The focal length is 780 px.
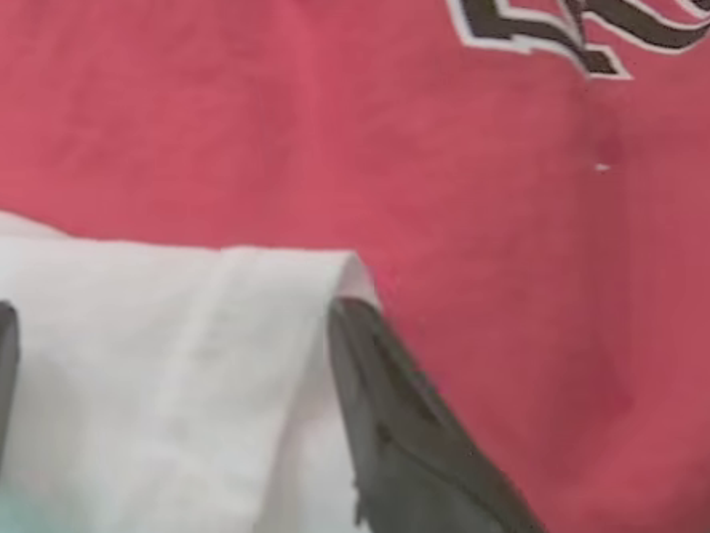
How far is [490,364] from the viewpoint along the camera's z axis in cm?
12.0

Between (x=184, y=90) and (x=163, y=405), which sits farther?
(x=184, y=90)

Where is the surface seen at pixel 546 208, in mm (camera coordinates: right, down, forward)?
(28, -9, 130)

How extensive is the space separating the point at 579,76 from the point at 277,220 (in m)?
0.055

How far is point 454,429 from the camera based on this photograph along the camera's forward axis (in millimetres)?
87

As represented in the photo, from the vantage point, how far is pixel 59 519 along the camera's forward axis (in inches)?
3.67

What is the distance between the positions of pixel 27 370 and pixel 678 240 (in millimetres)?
113

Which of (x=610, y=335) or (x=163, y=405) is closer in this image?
(x=163, y=405)

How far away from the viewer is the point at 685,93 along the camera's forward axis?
0.178 meters

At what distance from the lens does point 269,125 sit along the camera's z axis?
0.144m

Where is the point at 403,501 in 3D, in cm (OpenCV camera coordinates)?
(0.5, 2.4, 8.4)

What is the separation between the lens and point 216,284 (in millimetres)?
109

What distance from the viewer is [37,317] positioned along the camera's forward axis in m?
0.104

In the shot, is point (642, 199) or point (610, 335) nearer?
point (610, 335)

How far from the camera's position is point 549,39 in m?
0.140

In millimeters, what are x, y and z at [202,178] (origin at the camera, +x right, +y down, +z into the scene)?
(-26, -16, 135)

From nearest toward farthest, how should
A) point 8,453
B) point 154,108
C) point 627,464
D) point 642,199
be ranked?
point 8,453
point 627,464
point 154,108
point 642,199

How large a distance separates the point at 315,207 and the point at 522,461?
51 mm

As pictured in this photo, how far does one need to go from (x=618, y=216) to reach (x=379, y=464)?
0.083 m

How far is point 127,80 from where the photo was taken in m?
0.142

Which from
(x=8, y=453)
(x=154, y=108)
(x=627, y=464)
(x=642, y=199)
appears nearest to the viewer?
(x=8, y=453)

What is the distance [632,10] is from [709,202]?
80 millimetres

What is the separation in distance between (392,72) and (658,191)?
0.057 m
